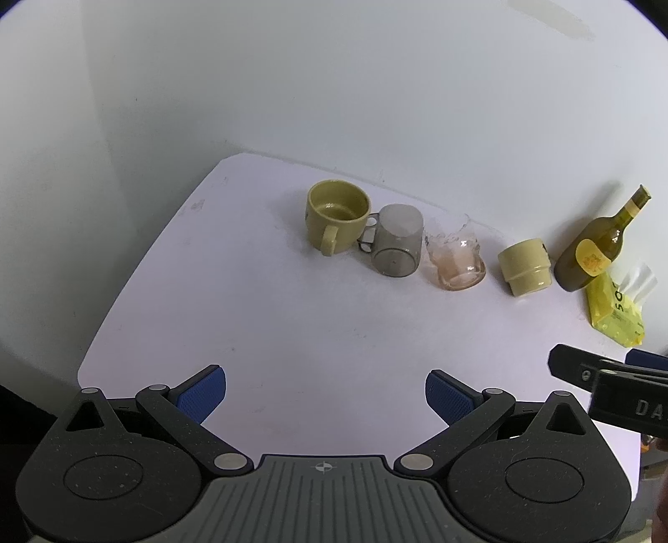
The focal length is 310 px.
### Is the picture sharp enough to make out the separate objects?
Yes, the objects are clear enough to tell apart.

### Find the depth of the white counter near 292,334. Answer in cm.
Approximately 37.5 cm.

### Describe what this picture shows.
A black gripper faces a white table against a pale wall, with a row of mugs and cups, a bottle and a yellow tissue pack along the far side.

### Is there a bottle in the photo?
Yes, a dark bottle with a yellow label is at the right.

